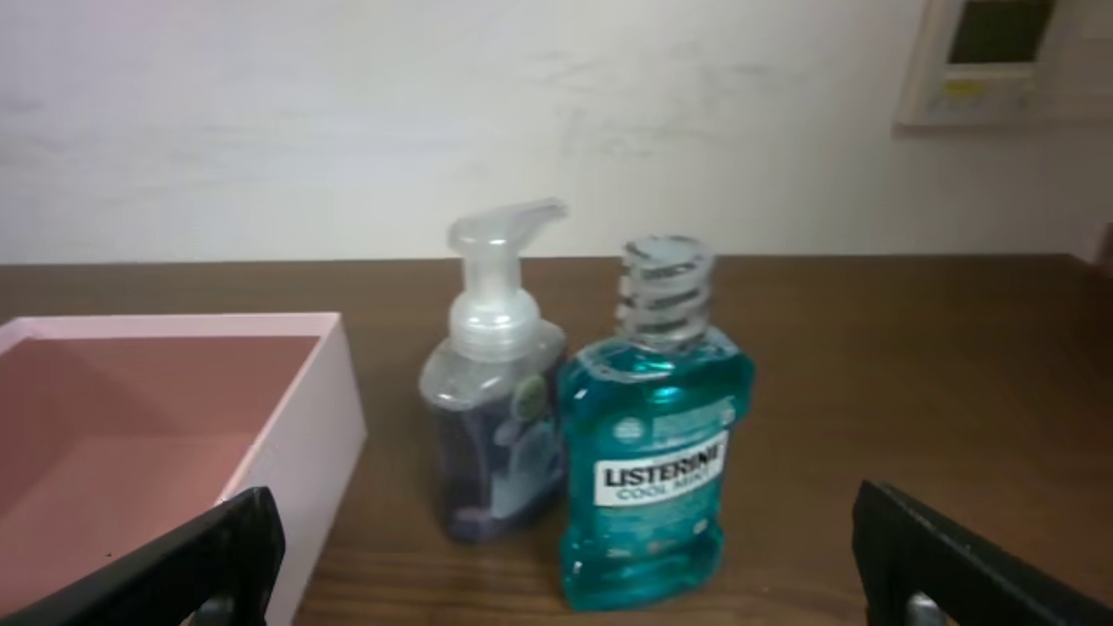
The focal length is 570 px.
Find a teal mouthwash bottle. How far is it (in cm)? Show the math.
Position in the image: (653, 433)
Edges: (562, 424), (738, 422)
Size in pixels = sqrt((738 - 562)^2 + (424 - 422)^2) = 176 px
Real size: about 7.0 cm
Distance from the camera = focal length * real size / size in pixels = 570 * 7.0 / 176 = 22.7 cm
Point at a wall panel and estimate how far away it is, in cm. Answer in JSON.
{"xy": [1000, 63], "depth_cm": 51.3}
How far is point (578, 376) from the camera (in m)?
0.209
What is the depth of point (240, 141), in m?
0.573
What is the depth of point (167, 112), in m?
0.560
